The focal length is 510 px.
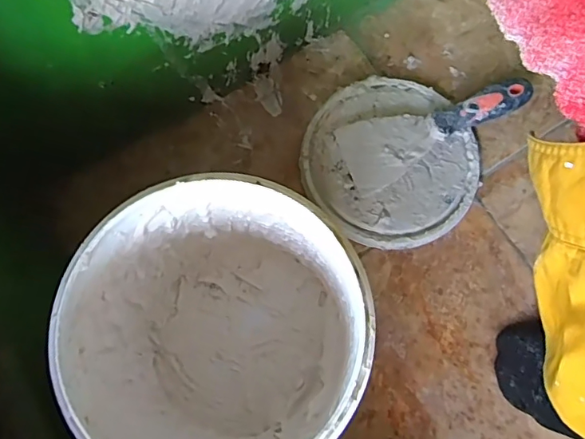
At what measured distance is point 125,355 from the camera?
0.397 m

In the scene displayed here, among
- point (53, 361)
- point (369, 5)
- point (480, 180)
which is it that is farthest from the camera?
point (369, 5)

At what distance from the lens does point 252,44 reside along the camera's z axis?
509 millimetres

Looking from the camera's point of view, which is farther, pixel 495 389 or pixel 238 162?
pixel 238 162

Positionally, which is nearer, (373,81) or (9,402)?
(9,402)

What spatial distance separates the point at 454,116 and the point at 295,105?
0.163m

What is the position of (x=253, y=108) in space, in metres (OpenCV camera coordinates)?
(-0.041, -0.116, 0.534)

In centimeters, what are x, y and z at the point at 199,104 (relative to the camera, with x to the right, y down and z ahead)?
(-9.8, -12.0, 53.2)

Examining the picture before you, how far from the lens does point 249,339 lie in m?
0.468

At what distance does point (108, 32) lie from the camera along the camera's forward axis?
15.64 inches

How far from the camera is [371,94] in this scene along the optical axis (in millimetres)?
519

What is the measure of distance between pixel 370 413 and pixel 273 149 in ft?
0.896

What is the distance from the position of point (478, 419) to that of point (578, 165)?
0.983ft

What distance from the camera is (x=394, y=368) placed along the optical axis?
1.514ft

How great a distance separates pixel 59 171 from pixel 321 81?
0.280m

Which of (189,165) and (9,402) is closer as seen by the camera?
(9,402)

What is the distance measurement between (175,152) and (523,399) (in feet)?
1.319

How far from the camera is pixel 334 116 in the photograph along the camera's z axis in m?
0.515

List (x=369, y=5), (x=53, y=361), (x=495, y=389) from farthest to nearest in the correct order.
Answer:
(x=369, y=5) > (x=495, y=389) > (x=53, y=361)

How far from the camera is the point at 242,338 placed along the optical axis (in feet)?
1.537

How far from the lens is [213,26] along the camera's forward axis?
457 millimetres

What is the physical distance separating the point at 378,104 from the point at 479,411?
1.012 feet

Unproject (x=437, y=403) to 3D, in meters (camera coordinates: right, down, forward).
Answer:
(0.132, 0.167, 0.454)
